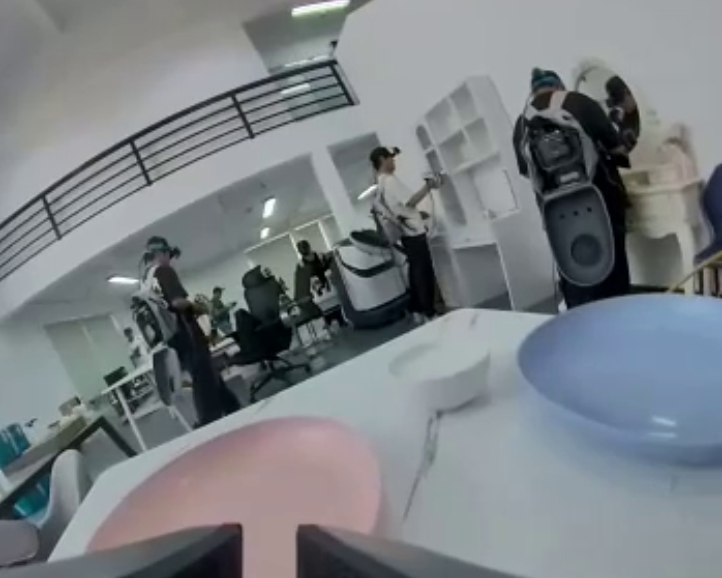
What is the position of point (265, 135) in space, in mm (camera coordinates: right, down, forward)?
(-1103, -2004, 3892)

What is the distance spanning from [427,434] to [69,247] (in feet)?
15.477

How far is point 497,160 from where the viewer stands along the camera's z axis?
2.660 meters

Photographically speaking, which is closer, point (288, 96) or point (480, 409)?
point (480, 409)

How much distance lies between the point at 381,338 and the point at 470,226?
1294 mm

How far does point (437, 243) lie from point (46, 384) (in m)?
5.692

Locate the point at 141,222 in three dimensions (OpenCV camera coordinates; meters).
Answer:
(-2.633, -0.983, 3.372)

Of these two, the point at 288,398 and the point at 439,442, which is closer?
the point at 439,442

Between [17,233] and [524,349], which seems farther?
[17,233]

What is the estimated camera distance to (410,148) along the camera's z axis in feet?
11.223

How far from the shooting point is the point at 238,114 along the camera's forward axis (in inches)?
154.35

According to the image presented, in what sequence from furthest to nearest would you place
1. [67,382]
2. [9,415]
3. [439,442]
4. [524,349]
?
[67,382]
[9,415]
[524,349]
[439,442]

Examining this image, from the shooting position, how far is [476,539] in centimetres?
13.5

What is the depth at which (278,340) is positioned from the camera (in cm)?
264.0

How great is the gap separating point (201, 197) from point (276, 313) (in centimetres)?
203.6

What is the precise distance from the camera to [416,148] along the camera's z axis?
10.966ft

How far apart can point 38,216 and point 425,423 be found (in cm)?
525.8

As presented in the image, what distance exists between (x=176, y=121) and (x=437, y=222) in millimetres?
3508

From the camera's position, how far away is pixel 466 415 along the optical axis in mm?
255

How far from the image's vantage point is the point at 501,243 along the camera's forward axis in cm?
246.6

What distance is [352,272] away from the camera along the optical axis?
11.438ft

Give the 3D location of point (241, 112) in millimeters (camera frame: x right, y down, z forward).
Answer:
(-1432, -2416, 3917)

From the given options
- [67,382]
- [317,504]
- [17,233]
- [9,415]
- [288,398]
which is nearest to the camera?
[317,504]
